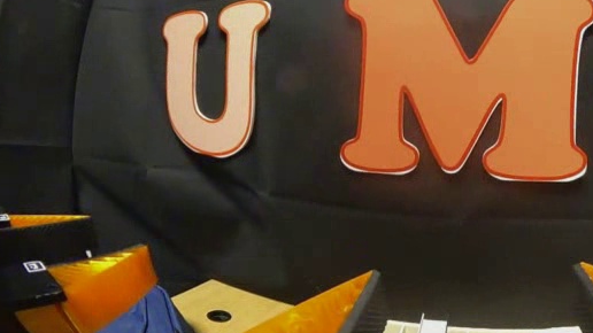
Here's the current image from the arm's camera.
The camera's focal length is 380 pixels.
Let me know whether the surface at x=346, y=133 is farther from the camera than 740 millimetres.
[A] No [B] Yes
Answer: [A] No
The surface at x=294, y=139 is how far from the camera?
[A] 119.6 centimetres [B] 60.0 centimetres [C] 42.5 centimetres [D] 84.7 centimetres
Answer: [B] 60.0 centimetres
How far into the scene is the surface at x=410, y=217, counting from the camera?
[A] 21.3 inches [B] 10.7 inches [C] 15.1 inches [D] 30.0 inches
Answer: [A] 21.3 inches
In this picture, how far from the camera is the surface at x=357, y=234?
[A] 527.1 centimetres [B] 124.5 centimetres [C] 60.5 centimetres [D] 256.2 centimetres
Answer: [C] 60.5 centimetres
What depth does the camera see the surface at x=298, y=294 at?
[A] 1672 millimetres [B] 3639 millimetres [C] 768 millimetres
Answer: [C] 768 millimetres
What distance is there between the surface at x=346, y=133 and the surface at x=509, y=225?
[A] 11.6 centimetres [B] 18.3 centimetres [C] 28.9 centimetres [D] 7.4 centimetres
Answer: [C] 28.9 centimetres
